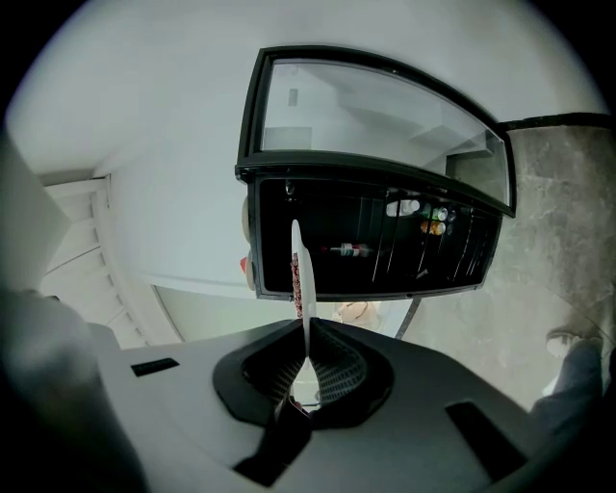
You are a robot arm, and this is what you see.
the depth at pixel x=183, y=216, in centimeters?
68.6 centimeters.
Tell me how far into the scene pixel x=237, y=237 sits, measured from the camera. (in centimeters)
73.8 centimeters.
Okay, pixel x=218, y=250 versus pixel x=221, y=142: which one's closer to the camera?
Pixel x=221, y=142.
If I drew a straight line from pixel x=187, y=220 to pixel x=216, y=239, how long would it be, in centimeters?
22.0 centimeters.
